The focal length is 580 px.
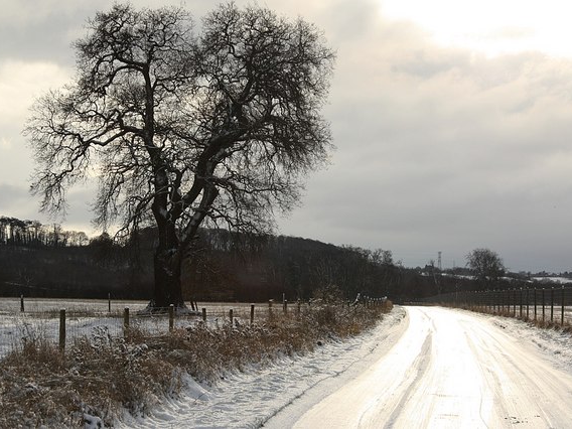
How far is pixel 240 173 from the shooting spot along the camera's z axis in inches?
1139

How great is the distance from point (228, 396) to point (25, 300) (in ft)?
132

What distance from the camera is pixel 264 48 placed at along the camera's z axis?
96.8 ft

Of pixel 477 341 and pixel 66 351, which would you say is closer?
pixel 66 351

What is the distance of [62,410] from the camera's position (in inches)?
280

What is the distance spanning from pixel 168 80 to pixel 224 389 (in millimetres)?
23221

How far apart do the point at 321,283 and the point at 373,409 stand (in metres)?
20.8

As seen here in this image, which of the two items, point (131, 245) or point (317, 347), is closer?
point (317, 347)

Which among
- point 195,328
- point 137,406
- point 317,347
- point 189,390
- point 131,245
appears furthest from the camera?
point 131,245

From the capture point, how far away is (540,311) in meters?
40.4

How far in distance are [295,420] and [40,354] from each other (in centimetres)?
435

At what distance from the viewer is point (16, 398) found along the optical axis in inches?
280

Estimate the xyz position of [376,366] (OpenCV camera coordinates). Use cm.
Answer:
(215, 362, 1383)

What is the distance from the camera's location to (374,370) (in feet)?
43.1

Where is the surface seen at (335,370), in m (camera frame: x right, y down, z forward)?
(1.13, 3.51, 13.10)

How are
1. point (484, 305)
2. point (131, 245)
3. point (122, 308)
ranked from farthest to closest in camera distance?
point (484, 305), point (122, 308), point (131, 245)

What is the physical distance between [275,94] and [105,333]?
2031cm

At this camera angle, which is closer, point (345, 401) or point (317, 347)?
point (345, 401)

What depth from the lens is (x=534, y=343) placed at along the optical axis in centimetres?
2007

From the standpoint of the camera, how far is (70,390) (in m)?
7.69

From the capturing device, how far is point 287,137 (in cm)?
2884

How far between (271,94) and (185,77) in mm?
4774

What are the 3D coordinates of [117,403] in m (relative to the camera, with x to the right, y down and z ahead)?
(-2.34, 2.62, 8.09)
